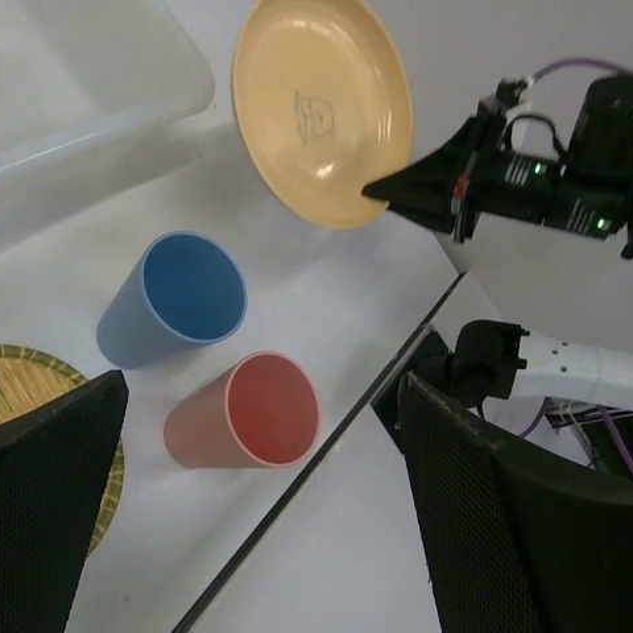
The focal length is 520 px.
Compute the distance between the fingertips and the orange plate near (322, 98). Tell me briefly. approx 0.367 meters
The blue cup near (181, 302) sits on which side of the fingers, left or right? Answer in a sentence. I'm going with left.
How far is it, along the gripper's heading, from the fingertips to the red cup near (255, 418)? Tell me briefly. About 0.139 meters along the axis.
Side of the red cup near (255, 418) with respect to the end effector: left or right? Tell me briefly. My answer: left.
